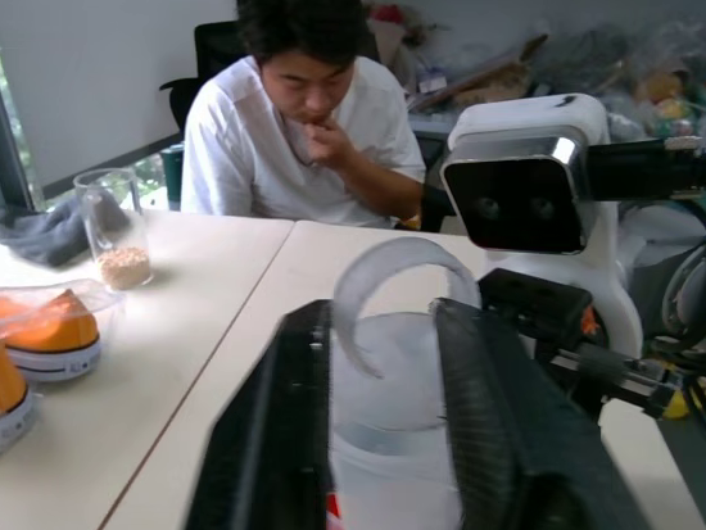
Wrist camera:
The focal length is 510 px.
quick check: the spot at pixel <135, 492> or the spot at pixel <132, 232> closer to cam?
Options: the spot at pixel <135, 492> | the spot at pixel <132, 232>
Answer:
the spot at pixel <135, 492>
quick check: the spot at pixel <483, 136> or the spot at pixel <150, 429> closer to cam?
Options: the spot at pixel <483, 136> | the spot at pixel <150, 429>
Answer:
the spot at pixel <483, 136>
quick check: the spot at pixel <63, 176> or the spot at pixel <299, 277> closer to cam?
Options: the spot at pixel <63, 176> | the spot at pixel <299, 277>
Answer:
the spot at pixel <299, 277>
Guess how far the spot at pixel <559, 277> is from the lens.
Options: 0.174 meters | 0.248 meters
Answer:
0.174 meters
